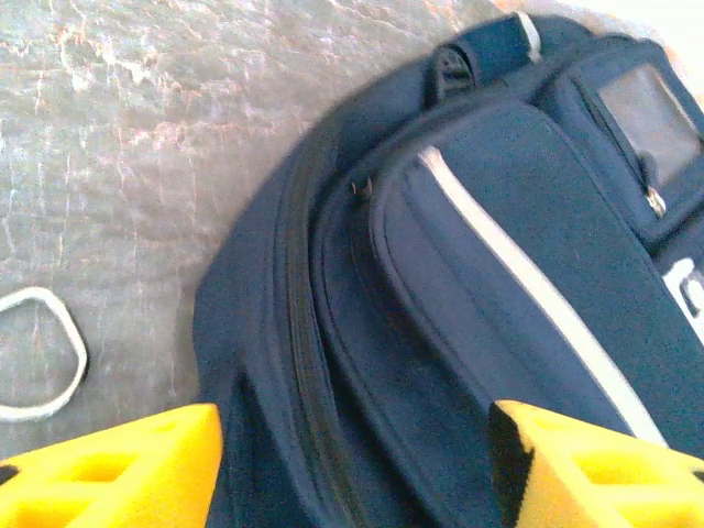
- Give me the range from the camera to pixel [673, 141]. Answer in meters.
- 0.305 meters, roughly.
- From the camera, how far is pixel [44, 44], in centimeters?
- It's 18.6 centimeters away.
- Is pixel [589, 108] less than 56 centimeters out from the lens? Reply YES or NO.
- YES
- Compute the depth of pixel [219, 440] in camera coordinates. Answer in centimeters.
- About 9.6 centimeters.
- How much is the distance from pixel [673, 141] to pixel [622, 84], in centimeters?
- Around 5.9 centimeters, point to point.
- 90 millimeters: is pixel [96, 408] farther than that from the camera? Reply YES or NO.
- YES
